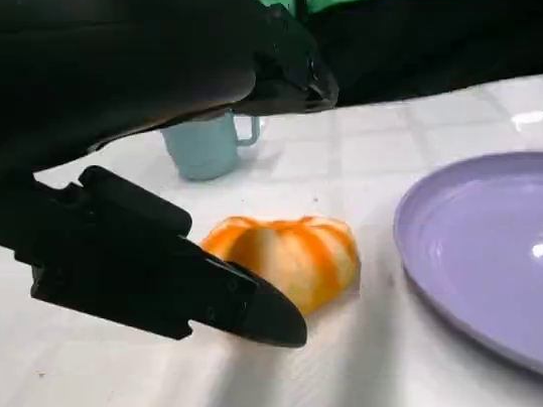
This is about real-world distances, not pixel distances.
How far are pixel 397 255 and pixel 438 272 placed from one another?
36 millimetres

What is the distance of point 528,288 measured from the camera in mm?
221

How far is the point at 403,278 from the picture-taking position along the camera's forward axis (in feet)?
0.827

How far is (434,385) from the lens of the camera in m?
0.191

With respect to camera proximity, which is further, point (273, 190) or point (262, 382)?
point (273, 190)

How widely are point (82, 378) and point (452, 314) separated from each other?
20.6 cm

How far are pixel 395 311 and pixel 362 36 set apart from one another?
0.567m

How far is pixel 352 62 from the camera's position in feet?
2.256

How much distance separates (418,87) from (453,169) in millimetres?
459

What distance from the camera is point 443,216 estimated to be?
26.9 cm

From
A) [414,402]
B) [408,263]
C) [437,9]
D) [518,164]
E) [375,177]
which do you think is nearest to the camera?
[414,402]

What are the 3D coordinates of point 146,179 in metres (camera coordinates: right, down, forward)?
(-0.139, -0.027, 0.438)

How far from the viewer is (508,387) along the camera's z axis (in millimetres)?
184

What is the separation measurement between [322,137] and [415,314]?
0.868 feet

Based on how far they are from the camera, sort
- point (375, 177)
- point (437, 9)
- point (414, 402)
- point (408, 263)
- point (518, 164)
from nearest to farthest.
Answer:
point (414, 402)
point (408, 263)
point (518, 164)
point (375, 177)
point (437, 9)

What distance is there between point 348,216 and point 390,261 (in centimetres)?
6.1

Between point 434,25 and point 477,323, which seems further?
point 434,25

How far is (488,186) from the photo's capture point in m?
0.285

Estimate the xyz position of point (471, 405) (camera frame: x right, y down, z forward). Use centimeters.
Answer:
(9.0, 9.1, 18.0)

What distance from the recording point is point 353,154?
1.323 ft

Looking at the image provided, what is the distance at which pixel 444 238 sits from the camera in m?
0.259

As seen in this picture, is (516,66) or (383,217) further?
(516,66)

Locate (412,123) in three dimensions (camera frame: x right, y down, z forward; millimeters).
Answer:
(156, -89, 442)
